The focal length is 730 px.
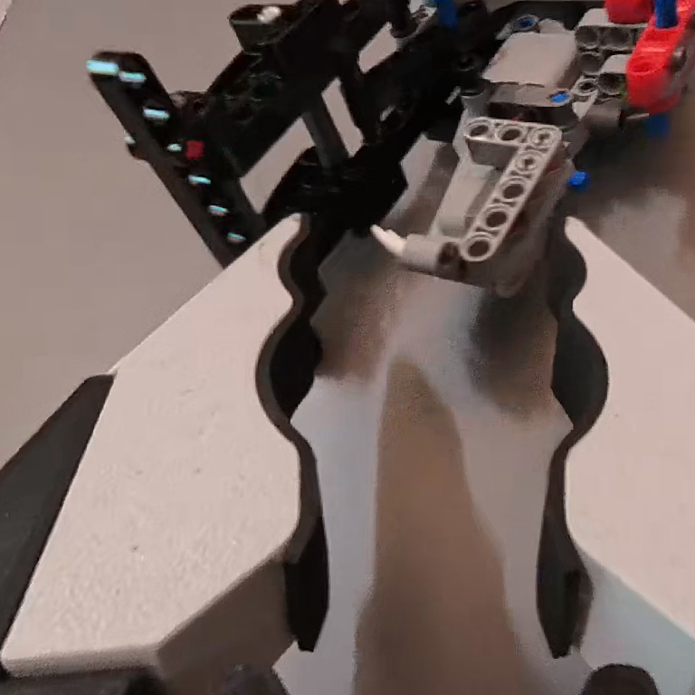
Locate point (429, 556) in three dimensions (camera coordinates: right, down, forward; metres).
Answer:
(0.020, 0.046, 0.167)

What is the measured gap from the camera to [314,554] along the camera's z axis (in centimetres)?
7.7

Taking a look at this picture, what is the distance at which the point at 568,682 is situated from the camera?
152 mm

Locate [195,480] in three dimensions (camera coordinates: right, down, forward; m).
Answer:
(-0.015, 0.014, 0.081)

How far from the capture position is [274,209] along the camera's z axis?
0.164m

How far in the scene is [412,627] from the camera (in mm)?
162

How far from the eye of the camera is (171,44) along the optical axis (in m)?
0.246

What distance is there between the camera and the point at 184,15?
0.252 m

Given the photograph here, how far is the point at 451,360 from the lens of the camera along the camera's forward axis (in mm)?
184

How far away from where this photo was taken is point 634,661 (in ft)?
0.225

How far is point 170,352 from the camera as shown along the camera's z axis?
3.90 inches
